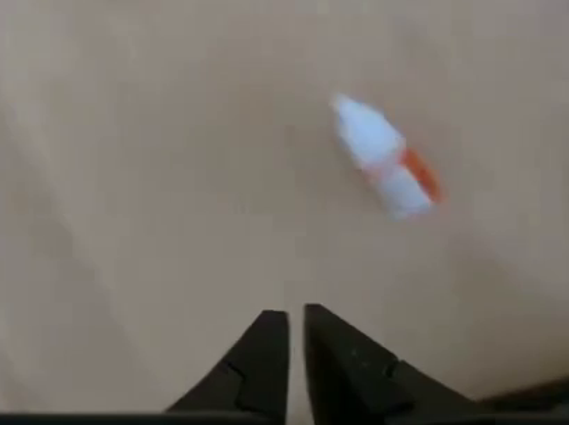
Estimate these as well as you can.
### What's the overall length of the white cap near (372, 138)? (in centimeters) Roughly is fine.
3

### In this picture, how far from the camera is the white cap near (372, 138)? (in centimeters) Roughly is fine.
17

### Test: the white cap near (372, 138) width greater than 3 cm? Answer yes or no.
No.

